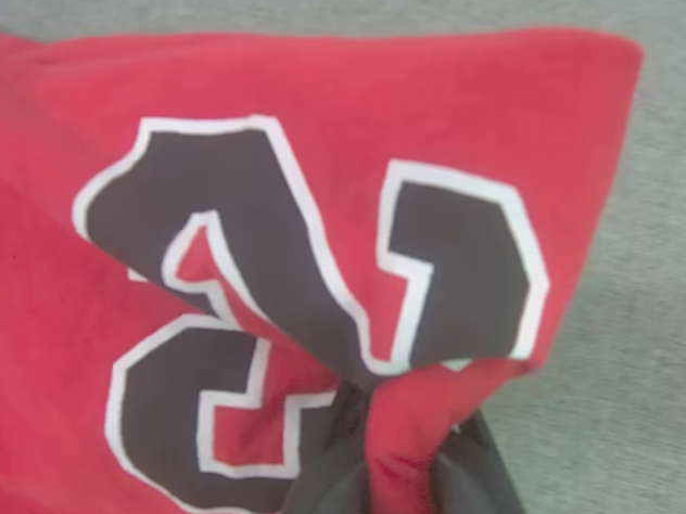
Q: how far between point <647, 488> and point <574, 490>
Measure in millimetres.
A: That's roughly 22 mm.
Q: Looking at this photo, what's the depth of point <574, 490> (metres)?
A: Around 0.15 m.
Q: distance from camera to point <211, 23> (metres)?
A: 0.18 m from the camera.
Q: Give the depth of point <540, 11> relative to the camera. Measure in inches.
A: I'd say 7 in.
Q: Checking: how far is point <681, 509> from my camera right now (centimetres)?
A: It's about 15 cm away.
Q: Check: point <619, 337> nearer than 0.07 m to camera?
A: no
